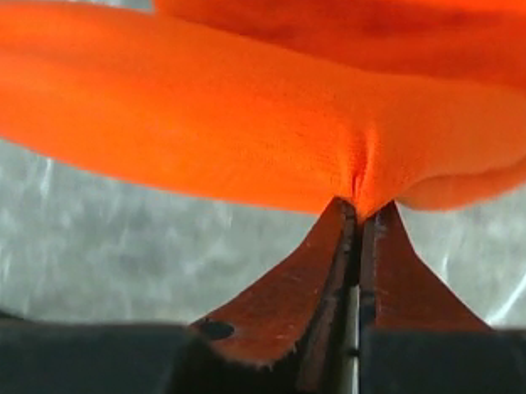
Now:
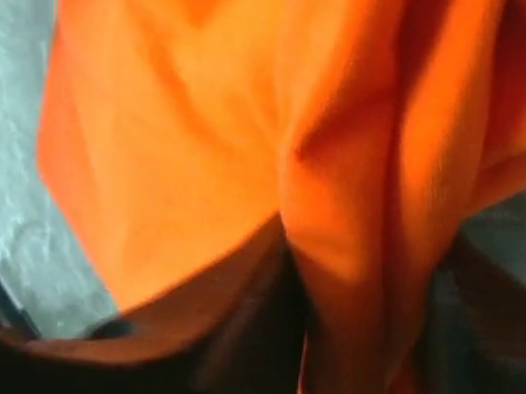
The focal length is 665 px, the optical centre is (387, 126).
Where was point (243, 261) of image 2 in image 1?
on the gripper
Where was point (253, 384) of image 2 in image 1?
on the gripper
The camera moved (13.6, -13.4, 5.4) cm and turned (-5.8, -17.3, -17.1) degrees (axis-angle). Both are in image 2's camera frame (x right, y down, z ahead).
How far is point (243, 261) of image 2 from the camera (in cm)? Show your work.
Match in image 1: it moves with the camera, so can't triangulate
Depth ≈ 10.1 cm
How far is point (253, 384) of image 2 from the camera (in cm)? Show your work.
Match in image 1: it moves with the camera, so can't triangulate
Depth ≈ 8.0 cm
